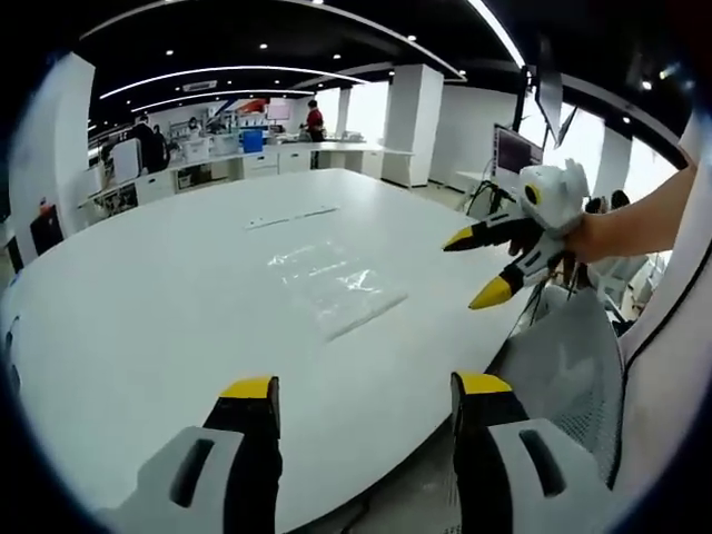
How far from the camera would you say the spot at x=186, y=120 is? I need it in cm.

Looks like 393.1 cm.

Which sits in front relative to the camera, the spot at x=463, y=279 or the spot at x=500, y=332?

The spot at x=500, y=332 is in front.

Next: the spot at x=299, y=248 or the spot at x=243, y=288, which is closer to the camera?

The spot at x=243, y=288 is closer.

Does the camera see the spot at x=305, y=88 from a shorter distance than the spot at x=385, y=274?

No

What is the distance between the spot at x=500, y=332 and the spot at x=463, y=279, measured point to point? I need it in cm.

Looks like 14.6 cm.

